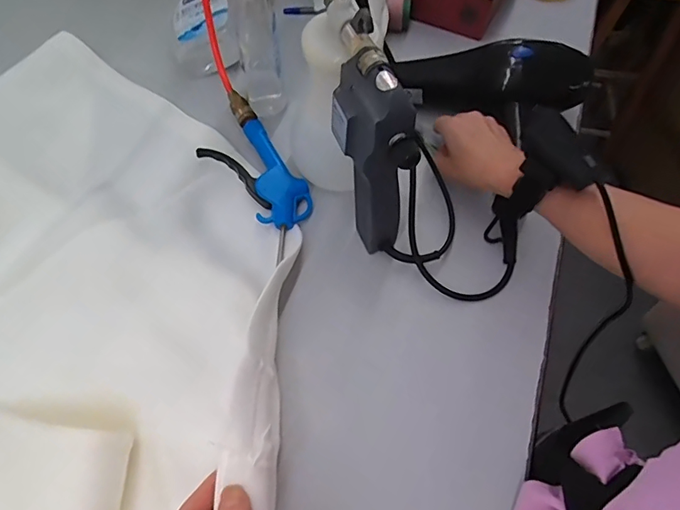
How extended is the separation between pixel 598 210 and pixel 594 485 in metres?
0.21

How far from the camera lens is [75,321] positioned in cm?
45.5

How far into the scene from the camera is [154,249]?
1.606 ft

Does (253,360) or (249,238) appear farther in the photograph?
(249,238)

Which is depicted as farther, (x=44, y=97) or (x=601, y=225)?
(x=44, y=97)

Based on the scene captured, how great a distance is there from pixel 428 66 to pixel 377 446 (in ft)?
1.43

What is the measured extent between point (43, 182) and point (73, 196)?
0.04 m

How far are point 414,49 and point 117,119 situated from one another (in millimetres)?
429

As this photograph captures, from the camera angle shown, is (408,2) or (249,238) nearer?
(249,238)

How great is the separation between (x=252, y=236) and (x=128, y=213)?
5.45 inches

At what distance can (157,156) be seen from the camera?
55.9cm

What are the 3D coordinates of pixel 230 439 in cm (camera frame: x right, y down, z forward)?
(-7.5, 12.6, 32.6)

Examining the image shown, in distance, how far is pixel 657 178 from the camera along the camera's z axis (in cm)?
162.0

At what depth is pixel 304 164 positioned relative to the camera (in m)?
0.53

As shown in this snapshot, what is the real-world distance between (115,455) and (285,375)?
14.8 centimetres

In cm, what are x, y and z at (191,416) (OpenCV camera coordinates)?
(-12.0, 13.0, 38.5)

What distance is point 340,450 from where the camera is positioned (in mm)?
434

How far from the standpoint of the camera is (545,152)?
1.335 feet

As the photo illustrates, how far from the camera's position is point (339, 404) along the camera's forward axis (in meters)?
0.46

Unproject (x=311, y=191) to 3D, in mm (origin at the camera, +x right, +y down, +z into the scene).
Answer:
(-33, -73, 550)

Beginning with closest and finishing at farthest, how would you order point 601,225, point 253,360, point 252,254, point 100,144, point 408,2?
point 253,360, point 601,225, point 252,254, point 100,144, point 408,2

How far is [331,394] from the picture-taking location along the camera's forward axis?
45.8 cm

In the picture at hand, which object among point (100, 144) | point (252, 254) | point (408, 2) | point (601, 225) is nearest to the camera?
point (601, 225)
